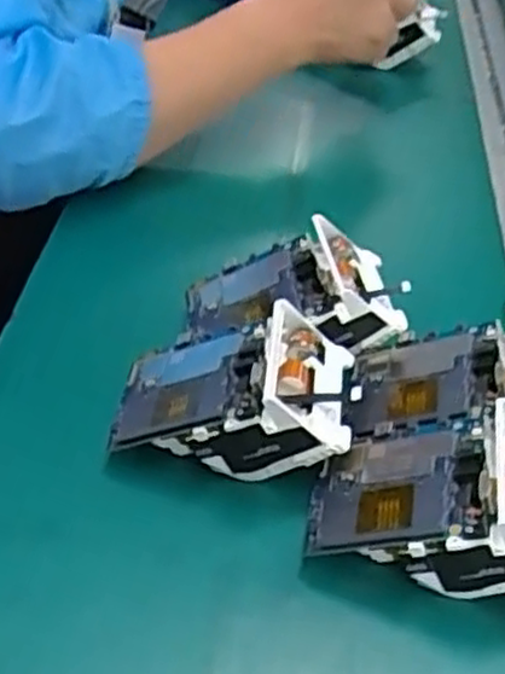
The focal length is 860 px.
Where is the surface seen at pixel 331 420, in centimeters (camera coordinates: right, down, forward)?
(3.8, 4.0, 40.8)

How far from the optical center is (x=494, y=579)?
0.353 metres

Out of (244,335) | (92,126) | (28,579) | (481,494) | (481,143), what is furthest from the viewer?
(481,143)

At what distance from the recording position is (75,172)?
0.574 metres

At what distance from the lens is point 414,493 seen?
0.370m

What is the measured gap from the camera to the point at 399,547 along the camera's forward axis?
35.7cm

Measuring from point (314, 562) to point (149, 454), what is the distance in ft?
0.328

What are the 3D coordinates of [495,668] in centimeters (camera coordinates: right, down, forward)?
(10.3, 14.0, 35.2)

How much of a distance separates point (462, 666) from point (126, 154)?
1.258 feet

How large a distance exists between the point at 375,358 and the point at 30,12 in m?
0.323

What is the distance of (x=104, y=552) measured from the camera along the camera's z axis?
1.294 ft

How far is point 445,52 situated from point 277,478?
483 mm

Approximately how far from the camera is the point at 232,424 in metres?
0.390

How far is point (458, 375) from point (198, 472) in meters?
0.137

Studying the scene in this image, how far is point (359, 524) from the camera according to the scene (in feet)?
1.198

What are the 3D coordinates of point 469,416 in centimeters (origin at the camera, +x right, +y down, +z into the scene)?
(10.1, 3.7, 39.6)

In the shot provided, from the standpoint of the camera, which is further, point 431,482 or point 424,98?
point 424,98

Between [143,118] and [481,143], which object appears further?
[481,143]

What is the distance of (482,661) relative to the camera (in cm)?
35.5

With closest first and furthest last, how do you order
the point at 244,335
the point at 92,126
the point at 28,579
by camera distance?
the point at 28,579 → the point at 244,335 → the point at 92,126

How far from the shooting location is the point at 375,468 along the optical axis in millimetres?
391

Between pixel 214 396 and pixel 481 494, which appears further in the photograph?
pixel 214 396

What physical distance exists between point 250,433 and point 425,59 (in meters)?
0.491
